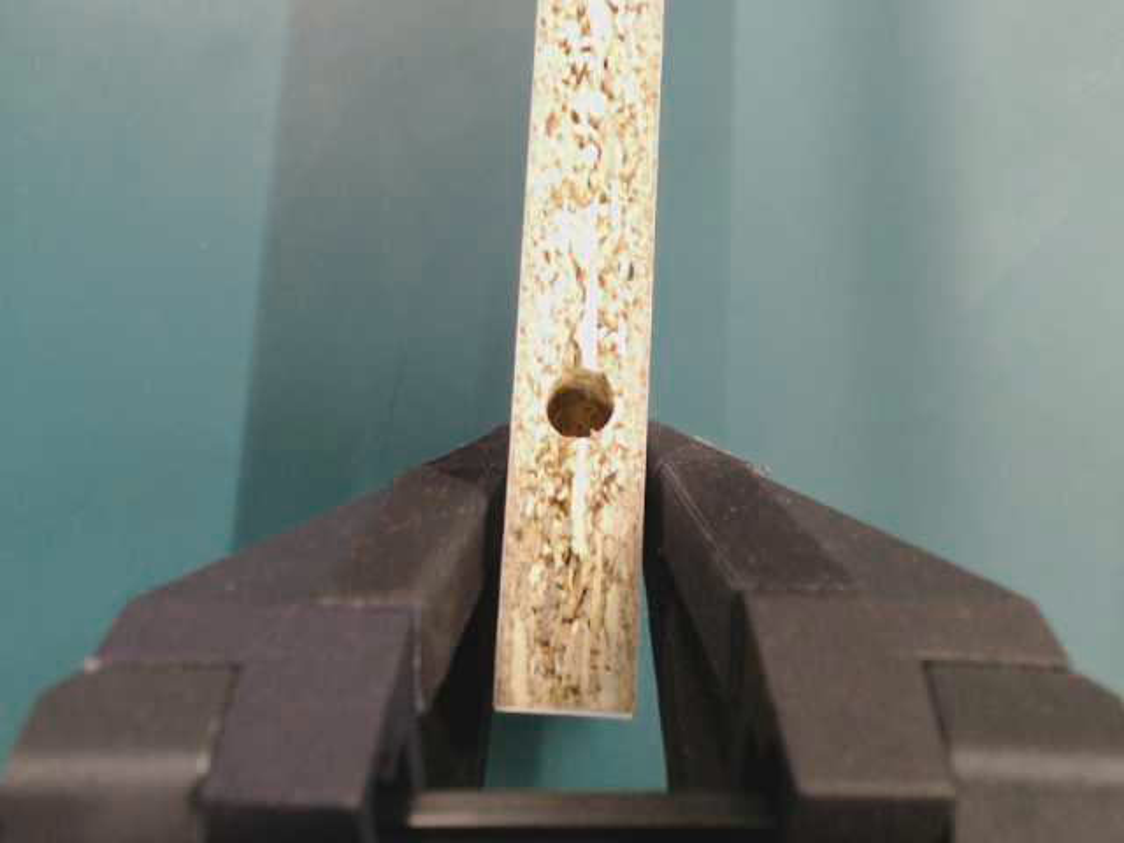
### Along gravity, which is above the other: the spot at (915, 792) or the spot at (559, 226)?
the spot at (915, 792)

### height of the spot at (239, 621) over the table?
9.5 cm

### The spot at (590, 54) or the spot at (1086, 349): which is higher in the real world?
the spot at (590, 54)

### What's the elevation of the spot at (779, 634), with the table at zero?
9.6 cm

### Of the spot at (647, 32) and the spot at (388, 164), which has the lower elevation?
the spot at (388, 164)

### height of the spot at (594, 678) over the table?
4.5 cm

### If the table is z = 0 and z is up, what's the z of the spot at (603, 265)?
4.4 cm

